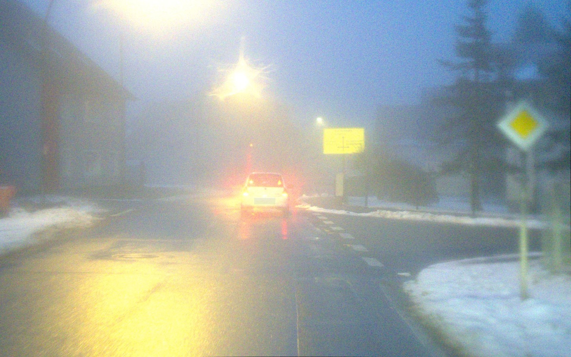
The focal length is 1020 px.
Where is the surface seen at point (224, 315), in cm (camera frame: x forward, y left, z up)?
(1034, 60, -142)

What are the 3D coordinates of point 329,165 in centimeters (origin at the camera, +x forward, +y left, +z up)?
(6833, -306, 63)

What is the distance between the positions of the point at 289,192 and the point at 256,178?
3.73ft

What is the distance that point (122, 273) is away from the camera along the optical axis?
1428 cm

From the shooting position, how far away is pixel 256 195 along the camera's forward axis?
1284 inches

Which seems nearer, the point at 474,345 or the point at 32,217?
the point at 474,345

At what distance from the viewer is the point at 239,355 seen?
8.28 meters

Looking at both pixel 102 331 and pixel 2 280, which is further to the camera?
pixel 2 280

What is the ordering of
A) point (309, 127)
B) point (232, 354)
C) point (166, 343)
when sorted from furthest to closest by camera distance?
point (309, 127) → point (166, 343) → point (232, 354)

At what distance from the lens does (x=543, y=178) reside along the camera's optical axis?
42.4 meters

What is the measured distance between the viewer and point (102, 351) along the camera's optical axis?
8.54 m

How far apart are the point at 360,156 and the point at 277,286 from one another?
54.7 m

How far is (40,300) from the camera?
37.3ft

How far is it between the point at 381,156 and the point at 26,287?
56.2 metres

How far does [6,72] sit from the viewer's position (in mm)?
47542

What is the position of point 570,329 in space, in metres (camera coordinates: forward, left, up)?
(9.22, -2.60, -1.39)

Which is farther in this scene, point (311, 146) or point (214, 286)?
point (311, 146)

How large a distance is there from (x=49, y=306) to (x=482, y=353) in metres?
5.01

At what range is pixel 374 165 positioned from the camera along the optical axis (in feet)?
223

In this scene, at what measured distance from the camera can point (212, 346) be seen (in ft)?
28.8

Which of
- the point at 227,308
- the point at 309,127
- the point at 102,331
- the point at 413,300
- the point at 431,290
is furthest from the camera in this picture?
the point at 309,127

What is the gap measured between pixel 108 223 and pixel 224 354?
17.9 meters

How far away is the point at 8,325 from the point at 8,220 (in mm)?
16681
